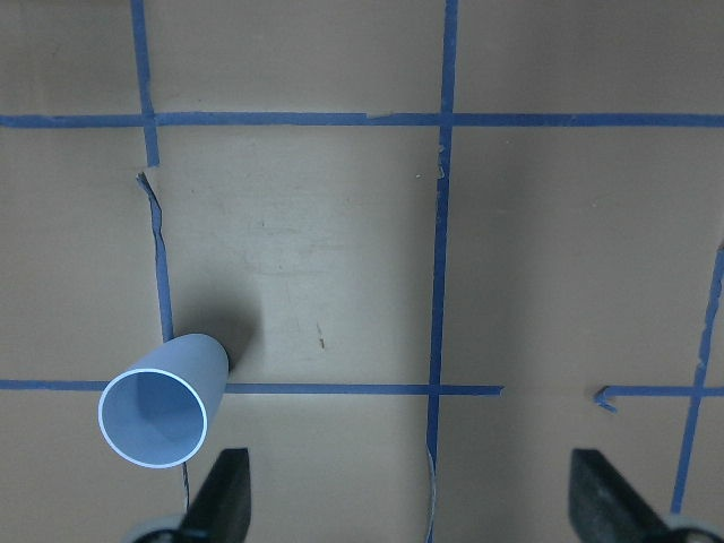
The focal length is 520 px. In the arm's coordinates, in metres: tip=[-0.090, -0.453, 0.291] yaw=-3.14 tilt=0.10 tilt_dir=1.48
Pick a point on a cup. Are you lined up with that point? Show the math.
Cup: pixel (156, 410)
Going straight down, the gripper lands at: (384, 268)
Gap right in the image: about -0.191 m
Gap up in the image: about -0.108 m
Image right, in the arm's axes = (cos(yaw), sin(yaw)) = (cos(-3.14), sin(-3.14)) = (-1.000, -0.002)
Image up, in the arm's axes = (-sin(yaw), cos(yaw)) = (0.002, -1.000)
Move = gap right * image right + gap up * image up = -0.191 * (-1.000, -0.002) + (-0.108) * (0.002, -1.000) = (0.191, 0.108) m
New position = tip + move = (-0.090, -0.453) + (0.191, 0.108) = (0.101, -0.345) m
Length of the move = sqrt(0.191^2 + 0.108^2) = 0.219 m
Lined up (within 0.02 m)? 0.219 >= 0.02, so no
